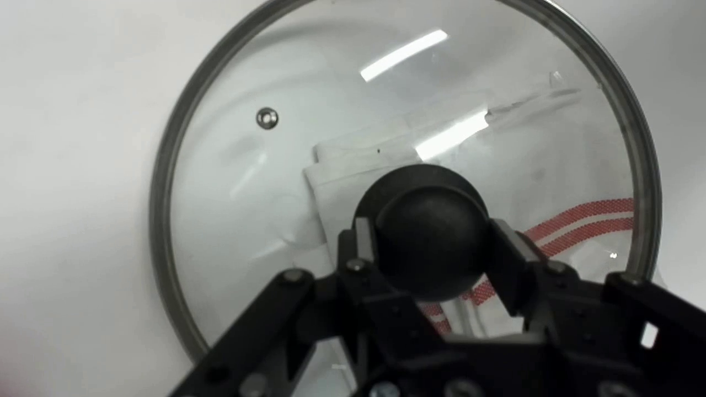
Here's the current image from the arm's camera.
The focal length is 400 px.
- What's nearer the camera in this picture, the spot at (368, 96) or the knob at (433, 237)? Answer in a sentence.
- Between the spot at (368, 96) and the knob at (433, 237), the one that comes first in depth is the knob at (433, 237).
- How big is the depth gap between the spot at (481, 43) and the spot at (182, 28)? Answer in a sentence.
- The distance from the camera to the spot at (481, 43) exceeds that to the spot at (182, 28) by 5.8 cm.
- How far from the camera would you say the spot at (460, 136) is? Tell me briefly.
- The depth of the spot at (460, 136) is 25.6 cm.
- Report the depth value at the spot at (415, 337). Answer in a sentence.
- Looking through the camera, the spot at (415, 337) is about 8.9 cm away.
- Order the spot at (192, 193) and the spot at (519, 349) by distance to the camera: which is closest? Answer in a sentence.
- Checking the spot at (192, 193) against the spot at (519, 349), the one with less depth is the spot at (519, 349).
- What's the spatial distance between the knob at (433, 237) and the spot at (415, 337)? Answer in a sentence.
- The 3D distance between the knob at (433, 237) and the spot at (415, 337) comes to 6.7 cm.
